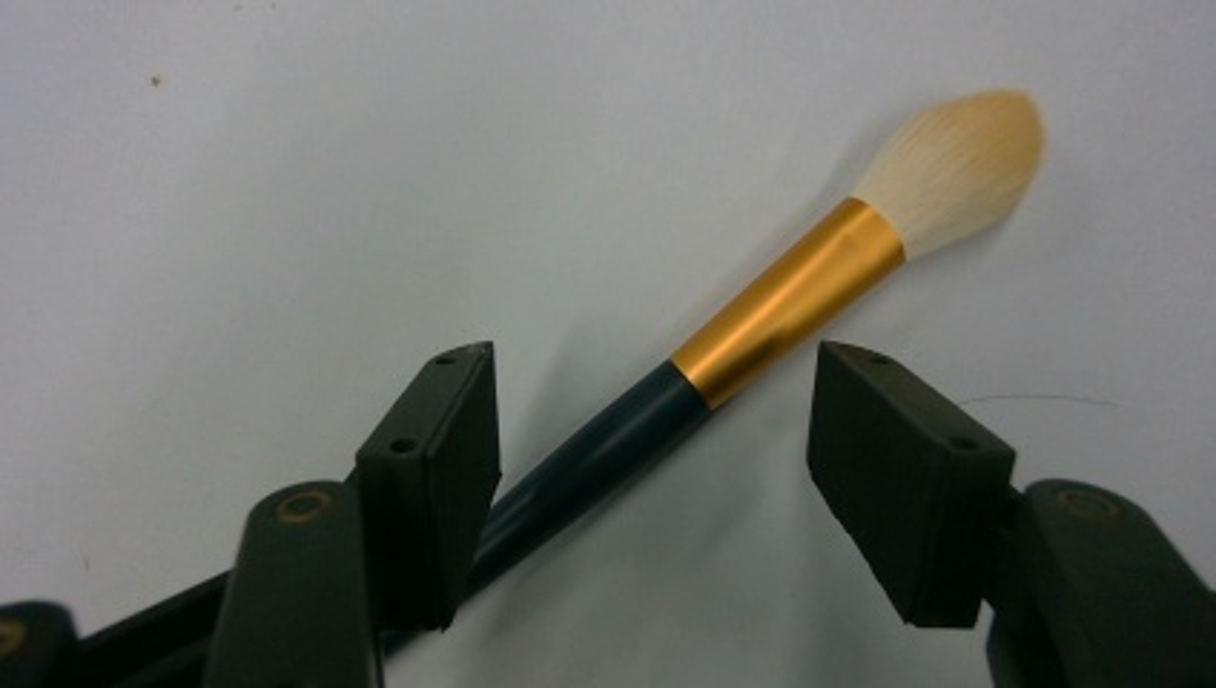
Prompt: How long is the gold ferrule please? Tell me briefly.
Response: I'd guess 4.7 cm.

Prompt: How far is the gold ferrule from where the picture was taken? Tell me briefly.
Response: 11.6 cm or so.

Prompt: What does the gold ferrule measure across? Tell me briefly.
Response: roughly 1.5 cm

